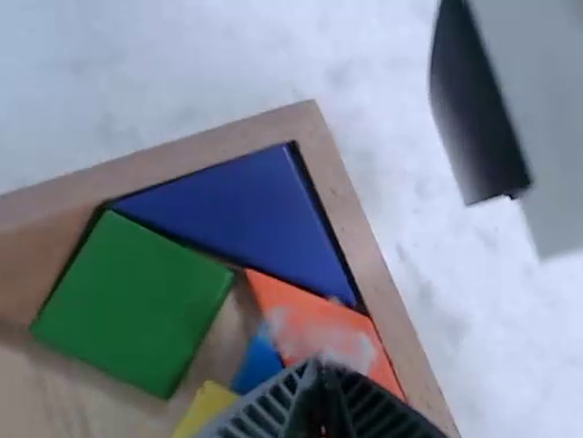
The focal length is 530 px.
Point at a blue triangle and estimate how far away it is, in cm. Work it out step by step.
Position in the image: (242, 214)
Opposite edges: (235, 262), (280, 143)
Size in pixels = sqrt((280 - 235)**2 + (262 - 143)**2) = 127 px
True size ~ 3.1 cm
Depth = focal length * true size / size in pixels = 530 * 3.1 / 127 = 12.9 cm
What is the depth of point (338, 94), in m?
0.139
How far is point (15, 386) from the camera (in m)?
0.119
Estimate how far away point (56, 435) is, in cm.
11.9
